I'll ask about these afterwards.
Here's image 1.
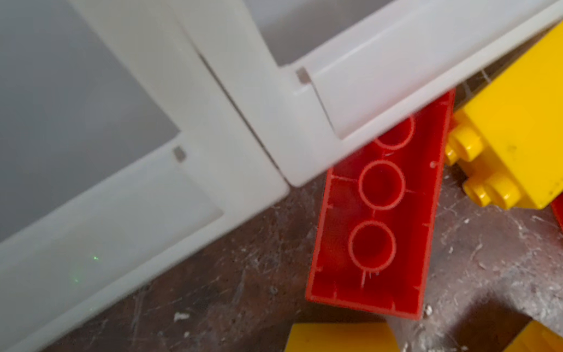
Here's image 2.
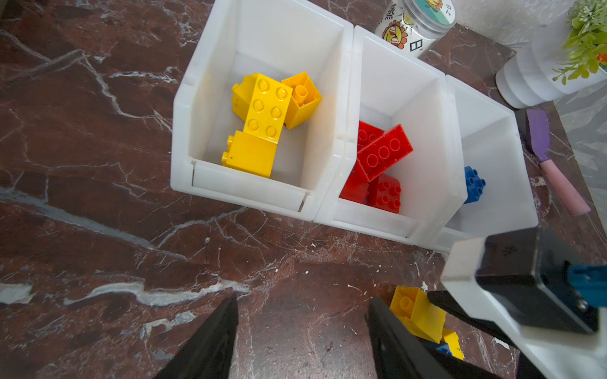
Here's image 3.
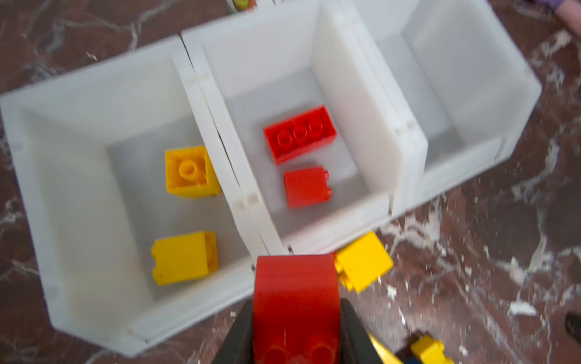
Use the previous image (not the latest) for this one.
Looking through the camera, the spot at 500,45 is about 510 mm away.
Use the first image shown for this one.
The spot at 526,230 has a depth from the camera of 113 mm.
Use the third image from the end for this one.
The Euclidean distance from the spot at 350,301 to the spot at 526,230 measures 68 mm.
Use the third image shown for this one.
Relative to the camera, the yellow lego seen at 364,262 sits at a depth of 189 mm.
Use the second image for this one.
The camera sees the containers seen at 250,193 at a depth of 175 mm.
